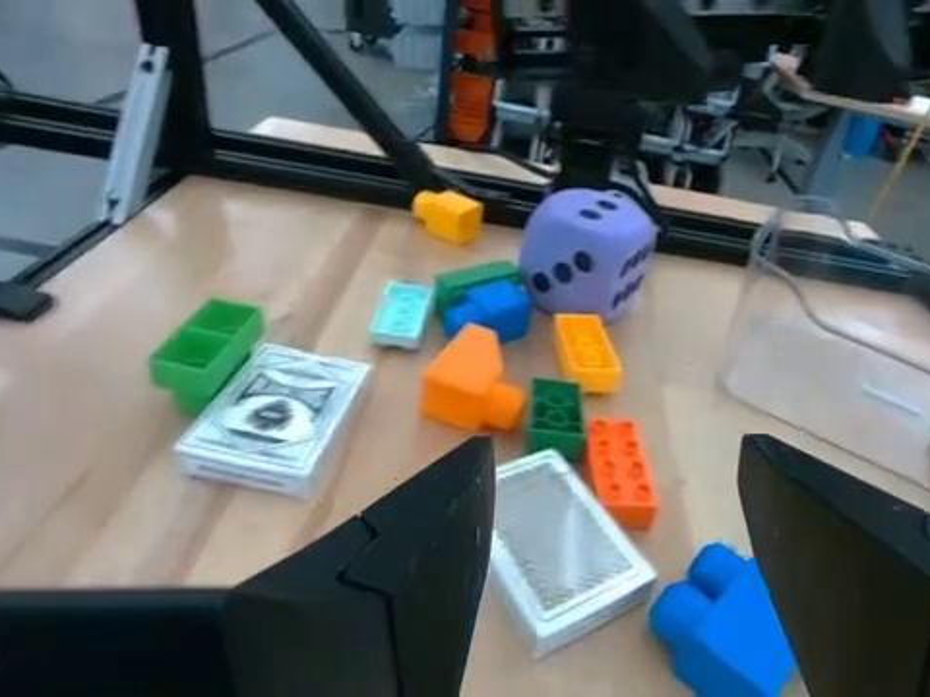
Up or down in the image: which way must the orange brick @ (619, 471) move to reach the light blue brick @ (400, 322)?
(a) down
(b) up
b
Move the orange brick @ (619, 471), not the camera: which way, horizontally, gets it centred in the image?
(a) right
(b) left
b
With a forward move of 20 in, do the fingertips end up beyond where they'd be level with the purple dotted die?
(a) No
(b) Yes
b
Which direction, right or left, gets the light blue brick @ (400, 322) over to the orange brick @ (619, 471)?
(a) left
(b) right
b
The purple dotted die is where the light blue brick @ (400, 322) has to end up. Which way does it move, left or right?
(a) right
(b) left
a
